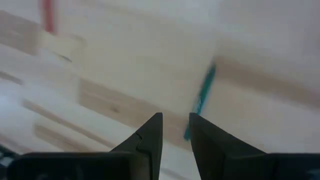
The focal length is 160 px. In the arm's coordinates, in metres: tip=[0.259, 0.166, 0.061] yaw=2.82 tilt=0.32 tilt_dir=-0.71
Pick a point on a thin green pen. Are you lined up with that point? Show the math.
Thin green pen: pixel (201, 100)
Going straight down, the gripper lands at: (190, 92)
Gap right in the image ≈ 0.011 m
Gap up in the image ≈ -0.009 m
Image right, in the arm's axes = (cos(yaw), sin(yaw)) = (cos(2.82), sin(2.82)) = (-0.949, 0.316)
Image up, in the arm's axes = (-sin(yaw), cos(yaw)) = (-0.316, -0.949)
Move = gap right × image right + gap up × image up = 0.011 × (-0.949, 0.316) + (-0.009) × (-0.316, -0.949) = (-0.008, 0.012) m
New position = tip + move = (0.259, 0.166) + (-0.008, 0.012) = (0.251, 0.178) m
Length of the move = √((-0.008)² + 0.012²) = 0.014 m
Lined up (within 0.02 m)? 0.014 < 0.02, so yes
